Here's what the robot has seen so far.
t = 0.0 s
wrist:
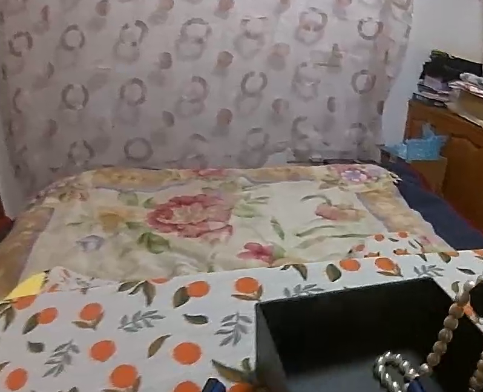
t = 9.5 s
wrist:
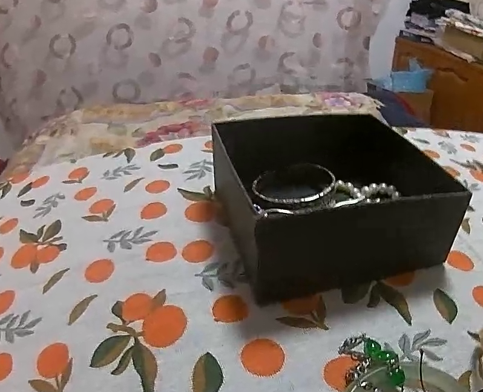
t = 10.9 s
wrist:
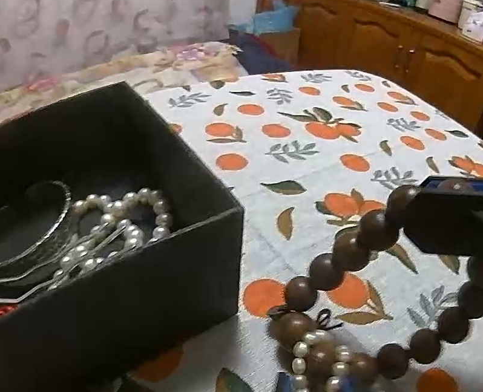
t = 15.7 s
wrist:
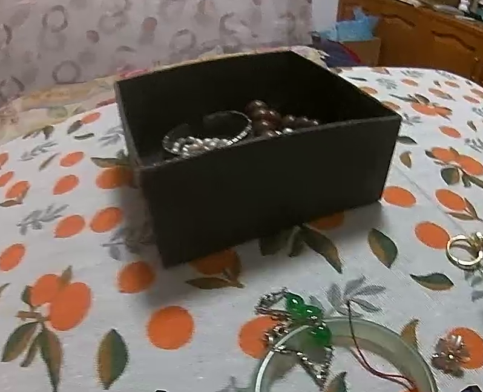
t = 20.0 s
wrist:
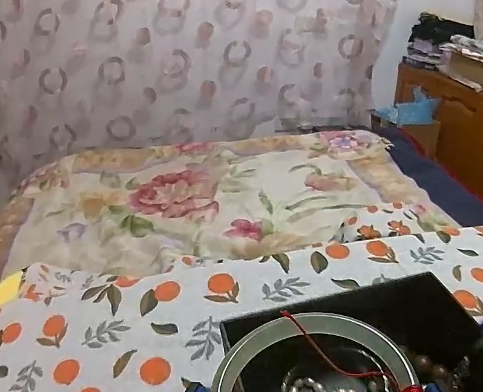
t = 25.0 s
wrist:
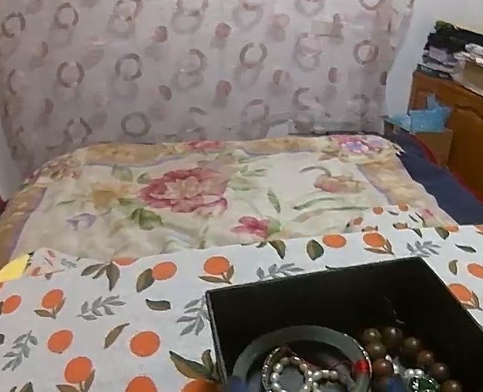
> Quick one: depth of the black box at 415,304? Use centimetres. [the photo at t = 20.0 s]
Maybe 20 centimetres.
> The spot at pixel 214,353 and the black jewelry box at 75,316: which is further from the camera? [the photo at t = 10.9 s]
I'd go with the spot at pixel 214,353.
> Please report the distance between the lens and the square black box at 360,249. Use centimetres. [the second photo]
Maybe 19 centimetres.
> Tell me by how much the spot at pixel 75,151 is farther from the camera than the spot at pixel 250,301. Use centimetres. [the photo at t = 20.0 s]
By about 165 centimetres.
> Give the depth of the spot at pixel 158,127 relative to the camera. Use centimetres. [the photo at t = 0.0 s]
It's 198 centimetres away.
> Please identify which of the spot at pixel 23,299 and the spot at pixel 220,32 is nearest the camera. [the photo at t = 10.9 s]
Closer: the spot at pixel 23,299
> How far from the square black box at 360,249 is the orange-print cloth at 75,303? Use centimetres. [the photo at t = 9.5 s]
Somewhere around 17 centimetres.
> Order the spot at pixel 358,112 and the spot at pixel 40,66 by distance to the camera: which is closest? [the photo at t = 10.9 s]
Looks like the spot at pixel 358,112.
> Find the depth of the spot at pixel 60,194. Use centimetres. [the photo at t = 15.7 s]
The depth is 24 centimetres.
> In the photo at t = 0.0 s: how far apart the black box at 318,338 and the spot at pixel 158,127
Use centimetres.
It's about 189 centimetres.
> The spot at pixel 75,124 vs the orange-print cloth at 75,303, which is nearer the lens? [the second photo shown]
Closer: the orange-print cloth at 75,303
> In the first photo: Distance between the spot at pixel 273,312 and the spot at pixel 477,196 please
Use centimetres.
I get 173 centimetres.
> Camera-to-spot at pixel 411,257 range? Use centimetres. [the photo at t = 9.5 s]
I'd say 20 centimetres.
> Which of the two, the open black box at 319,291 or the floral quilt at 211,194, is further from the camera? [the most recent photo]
The floral quilt is the farther one.
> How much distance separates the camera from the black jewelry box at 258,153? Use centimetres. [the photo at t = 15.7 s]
16 centimetres, roughly.
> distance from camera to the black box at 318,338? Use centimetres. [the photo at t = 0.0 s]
23 centimetres or so.
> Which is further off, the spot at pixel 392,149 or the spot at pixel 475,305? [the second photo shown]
The spot at pixel 392,149 is the more distant one.
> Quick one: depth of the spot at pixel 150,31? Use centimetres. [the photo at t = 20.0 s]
About 174 centimetres.
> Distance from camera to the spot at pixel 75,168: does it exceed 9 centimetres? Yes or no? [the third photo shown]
Yes.
